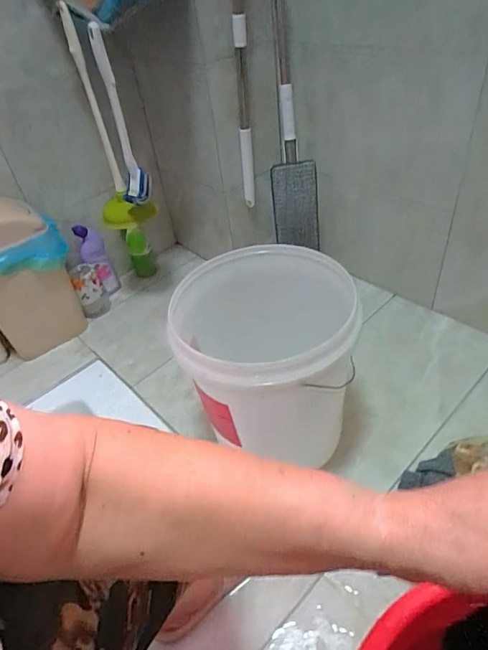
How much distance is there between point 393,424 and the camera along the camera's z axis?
3.228ft

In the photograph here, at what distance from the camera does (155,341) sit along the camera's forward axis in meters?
1.123

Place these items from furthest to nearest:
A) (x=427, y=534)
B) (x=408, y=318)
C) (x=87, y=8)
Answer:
(x=408, y=318), (x=87, y=8), (x=427, y=534)

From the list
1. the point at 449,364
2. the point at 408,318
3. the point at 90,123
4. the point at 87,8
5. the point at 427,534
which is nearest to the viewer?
the point at 427,534

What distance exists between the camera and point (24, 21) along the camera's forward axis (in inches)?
31.30

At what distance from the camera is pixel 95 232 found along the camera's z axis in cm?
117.6

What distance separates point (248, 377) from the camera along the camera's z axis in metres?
0.617

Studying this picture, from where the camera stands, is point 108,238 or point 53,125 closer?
point 53,125

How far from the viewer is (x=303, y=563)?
283mm

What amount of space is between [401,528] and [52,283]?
1093 millimetres

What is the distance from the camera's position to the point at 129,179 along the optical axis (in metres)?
0.952

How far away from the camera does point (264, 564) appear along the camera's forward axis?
0.284m

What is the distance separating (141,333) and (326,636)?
30.59 inches

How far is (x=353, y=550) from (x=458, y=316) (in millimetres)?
1035

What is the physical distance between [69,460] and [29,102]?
0.902 metres

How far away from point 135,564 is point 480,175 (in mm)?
1137

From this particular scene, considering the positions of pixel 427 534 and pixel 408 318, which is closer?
pixel 427 534

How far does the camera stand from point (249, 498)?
0.920ft

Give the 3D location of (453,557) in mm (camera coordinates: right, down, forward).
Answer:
(116, 129, 244)

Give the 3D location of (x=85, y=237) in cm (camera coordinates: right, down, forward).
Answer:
(-40.4, -22.4, 112.0)

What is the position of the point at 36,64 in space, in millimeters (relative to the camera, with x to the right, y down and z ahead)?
(-402, -505, 850)

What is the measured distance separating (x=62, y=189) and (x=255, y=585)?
0.971 meters
